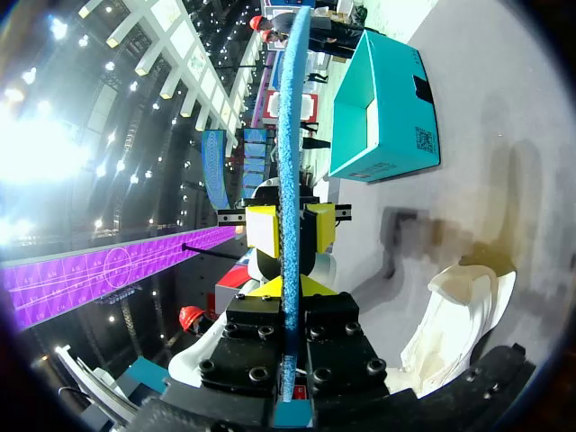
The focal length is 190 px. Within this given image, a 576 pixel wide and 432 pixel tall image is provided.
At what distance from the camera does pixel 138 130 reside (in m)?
4.219

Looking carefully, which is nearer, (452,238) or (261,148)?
(452,238)

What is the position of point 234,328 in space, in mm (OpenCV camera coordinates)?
(-25, 52, 67)

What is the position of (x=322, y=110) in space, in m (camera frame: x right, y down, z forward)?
(1.084, -3.465, 6.167)

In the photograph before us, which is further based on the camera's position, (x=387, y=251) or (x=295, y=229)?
(x=387, y=251)

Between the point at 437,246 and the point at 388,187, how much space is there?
0.250 meters

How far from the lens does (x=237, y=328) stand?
0.067 metres

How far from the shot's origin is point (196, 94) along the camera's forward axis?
19.259 feet

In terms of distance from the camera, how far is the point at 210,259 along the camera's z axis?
7.625 meters

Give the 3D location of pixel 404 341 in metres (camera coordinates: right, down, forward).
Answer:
(0.231, 0.277, 0.269)

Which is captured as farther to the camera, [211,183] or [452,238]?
[211,183]

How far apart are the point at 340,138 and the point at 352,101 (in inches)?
5.94

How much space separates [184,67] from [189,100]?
56.55 inches

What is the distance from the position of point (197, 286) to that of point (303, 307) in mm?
8809

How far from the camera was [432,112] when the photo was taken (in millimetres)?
262

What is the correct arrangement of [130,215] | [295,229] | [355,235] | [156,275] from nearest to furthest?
[295,229]
[355,235]
[130,215]
[156,275]

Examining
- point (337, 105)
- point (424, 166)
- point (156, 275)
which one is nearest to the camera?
point (424, 166)

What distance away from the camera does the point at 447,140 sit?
0.788 feet

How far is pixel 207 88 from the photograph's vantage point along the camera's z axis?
20.894ft

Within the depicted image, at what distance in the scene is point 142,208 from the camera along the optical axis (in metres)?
5.072

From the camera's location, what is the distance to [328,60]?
511.8 cm

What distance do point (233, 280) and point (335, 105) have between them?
5.988m

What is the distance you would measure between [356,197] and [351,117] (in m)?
0.310
